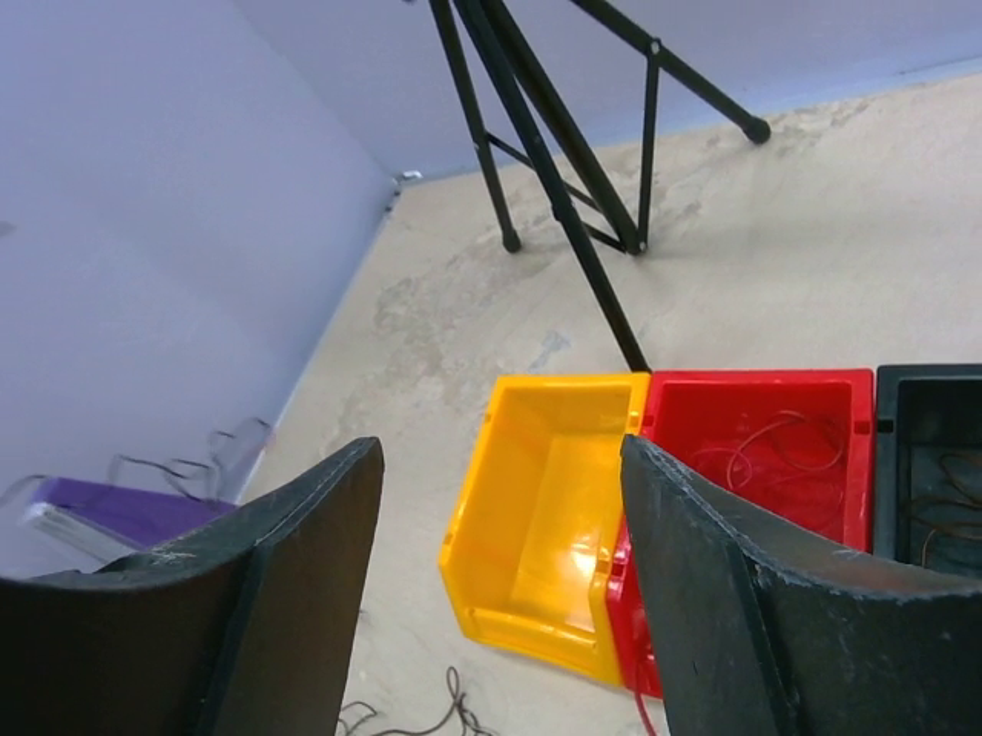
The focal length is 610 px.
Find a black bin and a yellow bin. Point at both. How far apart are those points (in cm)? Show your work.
Black bin: at (929, 405), depth ~ 30.1 cm
Yellow bin: at (530, 540), depth ~ 45.3 cm
Difference across the image ~ 22.3 cm
Depth difference = 45.3 - 30.1 = 15.2 cm
Distance = sqrt(difference across the image**2 + depth difference**2) = sqrt(22.3**2 + 15.2**2) = 27.0 cm
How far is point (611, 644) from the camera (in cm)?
33.2
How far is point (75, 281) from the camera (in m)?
0.61
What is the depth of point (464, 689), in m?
0.42
